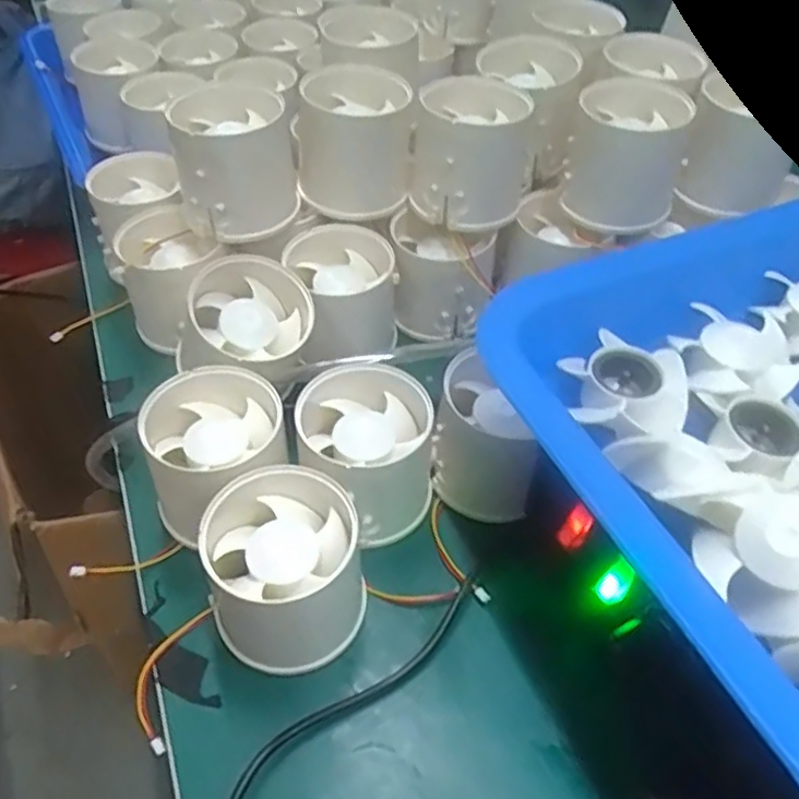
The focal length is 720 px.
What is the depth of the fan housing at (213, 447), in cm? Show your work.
Edges: (196, 368), (196, 549)
True size ≈ 7.1 cm
Apparent size = 549 - 368 = 181 px
Distance from the camera = focal length * true size / apparent size = 720 * 7.1 / 181 = 28.2 cm
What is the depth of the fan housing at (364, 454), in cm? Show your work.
Edges: (364, 362), (364, 548)
True size ≈ 7.4 cm
Apparent size = 548 - 362 = 186 px
Distance from the camera = focal length * true size / apparent size = 720 * 7.4 / 186 = 28.6 cm
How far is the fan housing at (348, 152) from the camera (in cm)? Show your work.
Edges: (354, 63), (354, 222)
True size ≈ 7.6 cm
Apparent size = 222 - 63 = 159 px
Distance from the camera = focal length * true size / apparent size = 720 * 7.6 / 159 = 34.4 cm
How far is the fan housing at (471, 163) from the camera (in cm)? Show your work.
Edges: (471, 75), (471, 233)
True size ≈ 7.5 cm
Apparent size = 233 - 75 = 158 px
Distance from the camera = focal length * true size / apparent size = 720 * 7.5 / 158 = 34.2 cm
